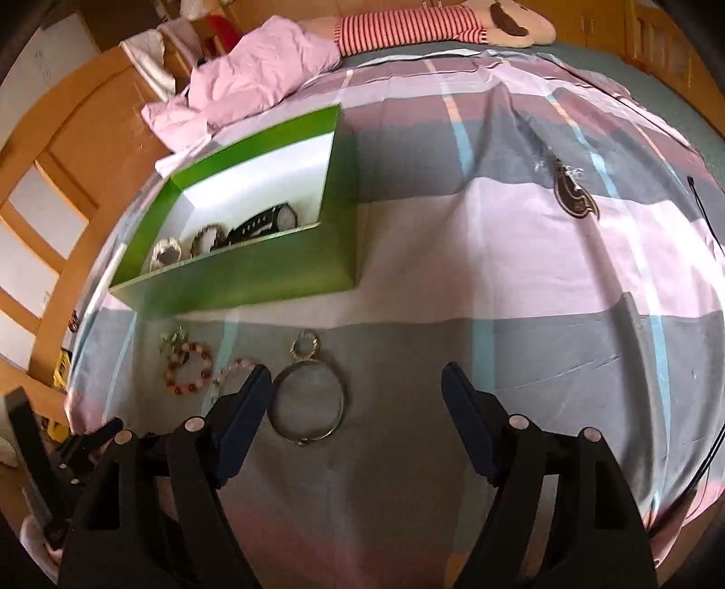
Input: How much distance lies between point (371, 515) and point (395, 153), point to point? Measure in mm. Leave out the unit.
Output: 342
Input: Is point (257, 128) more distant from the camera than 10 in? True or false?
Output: true
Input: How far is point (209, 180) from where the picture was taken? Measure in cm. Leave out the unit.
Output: 33.4
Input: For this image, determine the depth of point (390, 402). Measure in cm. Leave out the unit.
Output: 16.3
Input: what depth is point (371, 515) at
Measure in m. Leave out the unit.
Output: 0.129
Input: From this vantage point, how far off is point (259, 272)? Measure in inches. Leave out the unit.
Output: 7.6
